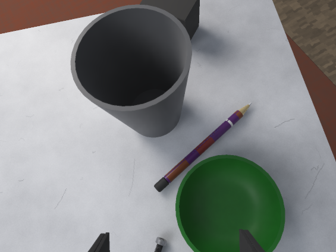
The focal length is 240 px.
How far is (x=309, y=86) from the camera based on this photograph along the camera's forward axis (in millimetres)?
243

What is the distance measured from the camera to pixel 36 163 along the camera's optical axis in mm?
245

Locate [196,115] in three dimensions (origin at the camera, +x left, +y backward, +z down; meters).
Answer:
(-0.029, -0.245, -0.011)

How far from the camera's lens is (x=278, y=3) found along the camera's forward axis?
134.3cm

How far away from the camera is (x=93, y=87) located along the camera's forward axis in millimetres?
171

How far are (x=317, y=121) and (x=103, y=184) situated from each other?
0.212 meters

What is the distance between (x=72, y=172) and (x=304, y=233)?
0.705 ft

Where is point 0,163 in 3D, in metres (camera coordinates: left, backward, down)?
(0.170, -0.249, 0.038)

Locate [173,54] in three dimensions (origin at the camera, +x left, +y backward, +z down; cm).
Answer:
(-0.5, -18.7, -5.5)

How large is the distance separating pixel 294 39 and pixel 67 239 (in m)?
1.399

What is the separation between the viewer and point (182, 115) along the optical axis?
246 millimetres

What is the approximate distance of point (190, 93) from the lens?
253mm

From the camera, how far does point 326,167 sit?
0.218 meters

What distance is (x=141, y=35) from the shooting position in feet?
0.611

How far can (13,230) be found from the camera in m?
0.228

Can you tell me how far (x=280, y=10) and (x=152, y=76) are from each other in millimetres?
1396

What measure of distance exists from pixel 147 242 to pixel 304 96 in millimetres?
203

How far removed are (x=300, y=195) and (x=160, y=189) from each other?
12.3 cm
